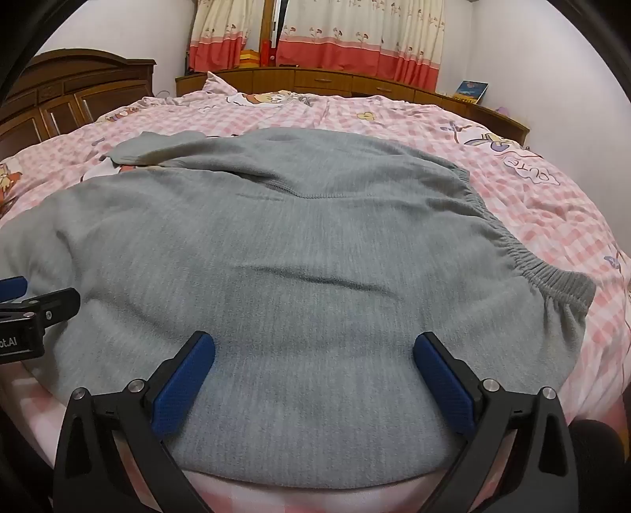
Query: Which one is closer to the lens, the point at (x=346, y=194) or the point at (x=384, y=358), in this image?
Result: point at (x=384, y=358)
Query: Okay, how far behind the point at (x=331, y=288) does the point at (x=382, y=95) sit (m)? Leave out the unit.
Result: 1.671
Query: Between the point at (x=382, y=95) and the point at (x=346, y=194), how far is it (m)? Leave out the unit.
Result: 2.282
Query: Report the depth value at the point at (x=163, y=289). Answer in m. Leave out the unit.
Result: 0.098
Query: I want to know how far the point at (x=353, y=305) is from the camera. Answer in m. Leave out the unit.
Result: 0.115
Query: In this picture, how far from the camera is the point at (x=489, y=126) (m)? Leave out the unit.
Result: 1.428
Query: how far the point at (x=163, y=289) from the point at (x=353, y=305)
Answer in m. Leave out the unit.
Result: 0.092
